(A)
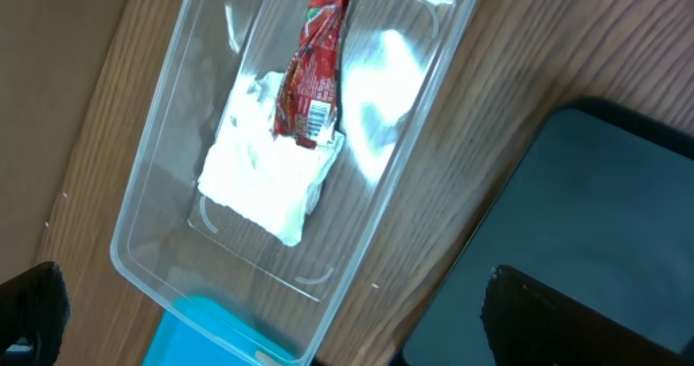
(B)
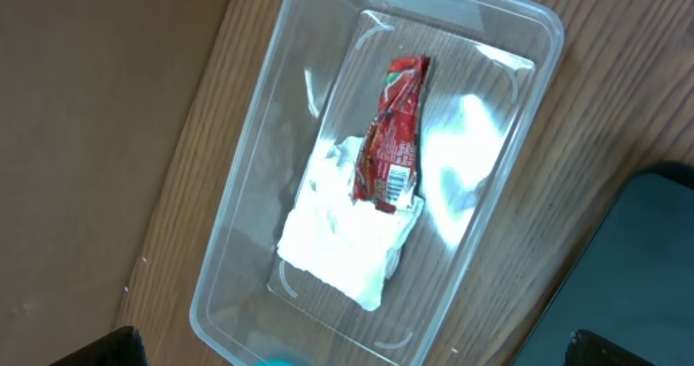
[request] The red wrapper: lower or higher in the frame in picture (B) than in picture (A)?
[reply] lower
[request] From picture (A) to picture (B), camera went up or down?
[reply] up
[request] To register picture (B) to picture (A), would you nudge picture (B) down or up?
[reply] up
